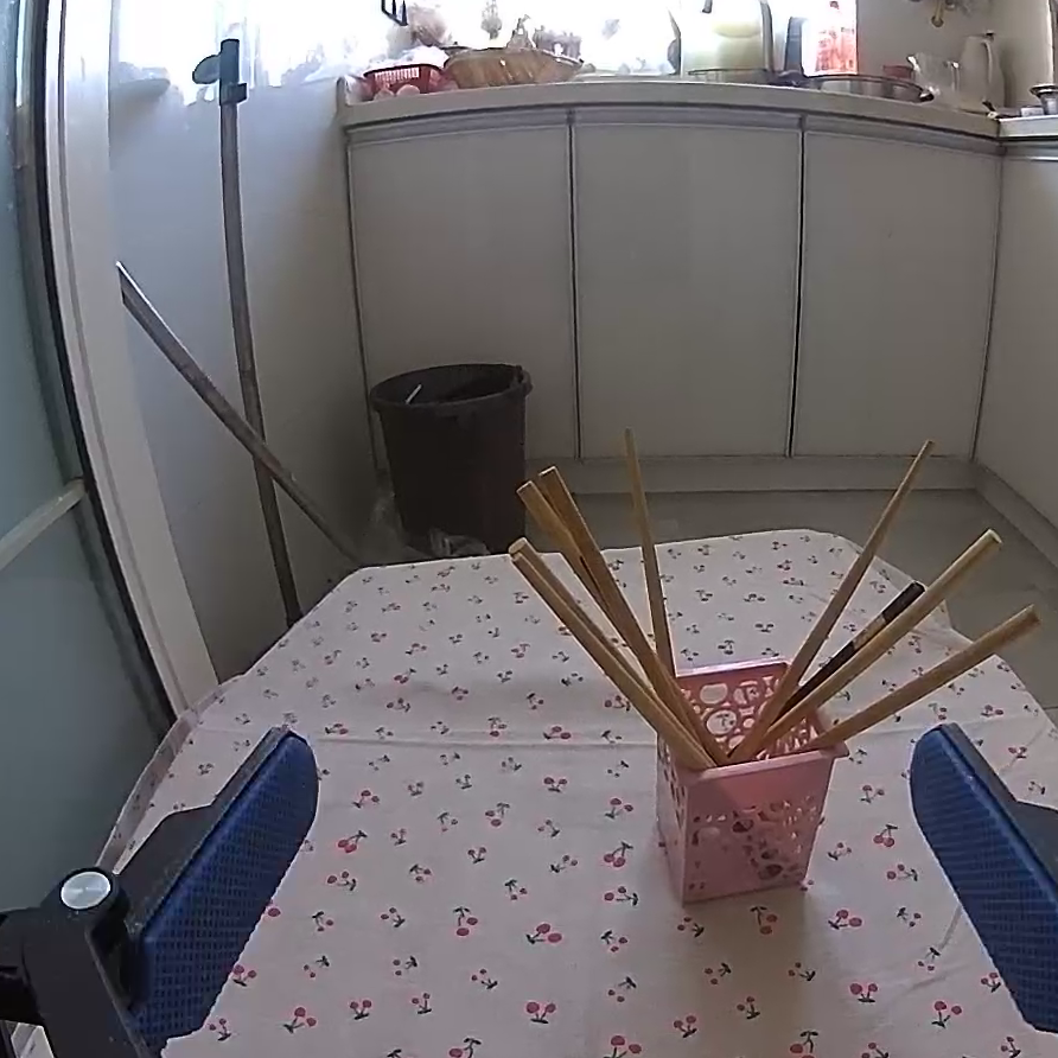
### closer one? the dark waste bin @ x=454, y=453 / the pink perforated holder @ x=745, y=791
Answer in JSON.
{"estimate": "pink perforated holder"}

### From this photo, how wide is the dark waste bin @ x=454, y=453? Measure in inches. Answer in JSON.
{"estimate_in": 8.6}

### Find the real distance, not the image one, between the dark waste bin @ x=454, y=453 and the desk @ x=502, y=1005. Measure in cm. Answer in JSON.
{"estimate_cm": 87.4}

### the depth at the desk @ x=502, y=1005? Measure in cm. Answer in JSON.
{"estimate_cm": 28.7}

